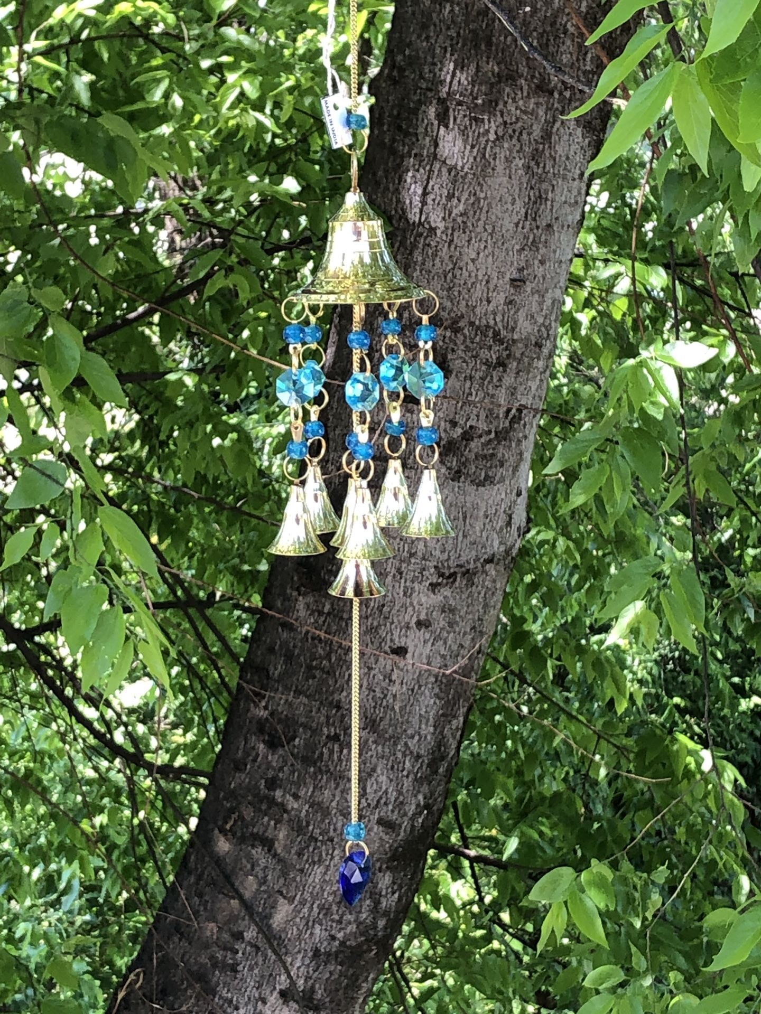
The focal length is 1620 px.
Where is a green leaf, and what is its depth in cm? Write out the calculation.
Location: (692, 114)
Edges: (682, 63), (704, 175)
Size in pixels = sqrt((704 - 682)**2 + (175 - 63)**2) = 114 px
Physical size ~ 4.7 cm
Distance from the camera = focal length * physical size / size in pixels = 1620 * 4.7 / 114 = 66.8 cm
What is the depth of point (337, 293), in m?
0.920
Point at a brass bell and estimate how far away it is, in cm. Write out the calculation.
Location: (357, 261)
Edges: (347, 194), (365, 302)
Size in pixels = sqrt((365 - 347)**2 + (302 - 194)**2) = 109 px
Physical size ~ 6.3 cm
Distance from the camera = focal length * physical size / size in pixels = 1620 * 6.3 / 109 = 93.6 cm
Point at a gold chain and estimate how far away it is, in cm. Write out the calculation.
Location: (355, 710)
Edges: (353, 822), (355, 598)
Size in pixels = sqrt((355 - 353)**2 + (822 - 598)**2) = 224 px
Physical size ~ 13.9 cm
Distance from the camera = focal length * physical size / size in pixels = 1620 * 13.9 / 224 = 100.5 cm
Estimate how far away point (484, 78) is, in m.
1.001
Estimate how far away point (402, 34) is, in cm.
102.9
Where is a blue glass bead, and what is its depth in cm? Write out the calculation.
Location: (354, 875)
Edges: (348, 903), (361, 849)
Size in pixels = sqrt((361 - 348)**2 + (903 - 849)**2) = 56 px
Physical size ~ 3.6 cm
Distance from the camera = focal length * physical size / size in pixels = 1620 * 3.6 / 56 = 104.1 cm
